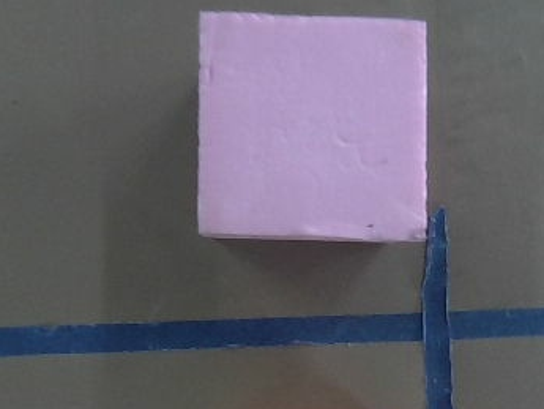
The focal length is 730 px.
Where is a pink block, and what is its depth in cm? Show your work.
Position in the image: (311, 112)
Endpoints: (199, 127), (424, 127)
Size in the image = 424 - 199 = 225 px
True size ≈ 6.0 cm
Depth = focal length · true size / size in the image = 730 · 6.0 / 225 = 19.5 cm
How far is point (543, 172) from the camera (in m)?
0.26
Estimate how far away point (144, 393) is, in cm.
24.3
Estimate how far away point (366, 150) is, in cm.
19.6
